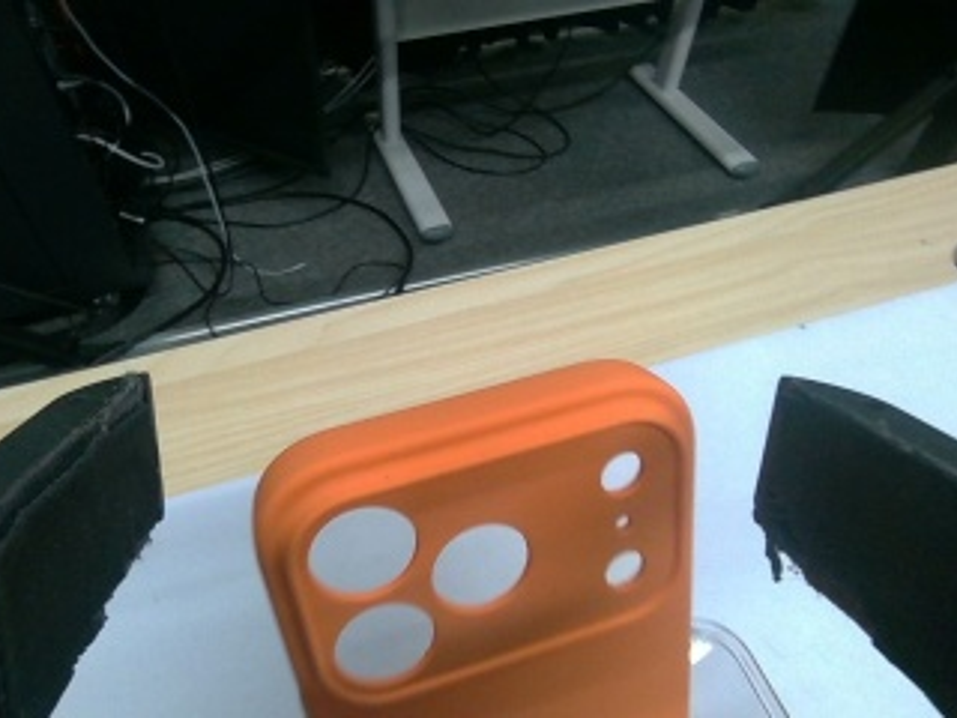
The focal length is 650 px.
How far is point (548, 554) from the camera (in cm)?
10.8
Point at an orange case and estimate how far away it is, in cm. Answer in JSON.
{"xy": [482, 465], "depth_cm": 9.8}
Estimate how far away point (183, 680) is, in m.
0.216
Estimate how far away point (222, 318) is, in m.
1.272
